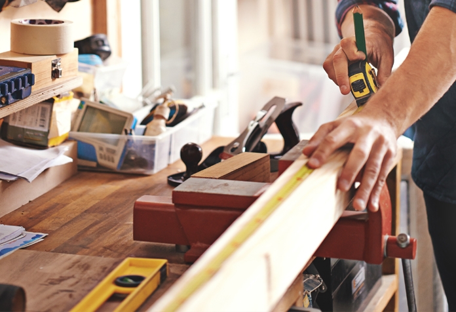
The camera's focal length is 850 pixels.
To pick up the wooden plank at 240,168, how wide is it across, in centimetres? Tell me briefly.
For the wooden plank at 240,168, the width is 4.9 centimetres.

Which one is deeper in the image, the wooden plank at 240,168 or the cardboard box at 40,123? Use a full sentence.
Of the cardboard box at 40,123 and the wooden plank at 240,168, the one with the larger depth is the cardboard box.

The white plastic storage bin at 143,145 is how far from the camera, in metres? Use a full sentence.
The distance between the lens and the white plastic storage bin at 143,145 is 1.983 metres.

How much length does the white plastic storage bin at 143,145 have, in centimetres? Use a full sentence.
Based on the photo, the length of the white plastic storage bin at 143,145 is estimated at 32.1 centimetres.

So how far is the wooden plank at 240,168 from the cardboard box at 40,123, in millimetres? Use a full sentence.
As the crow flies, the wooden plank at 240,168 to the cardboard box at 40,123 is 563 millimetres.

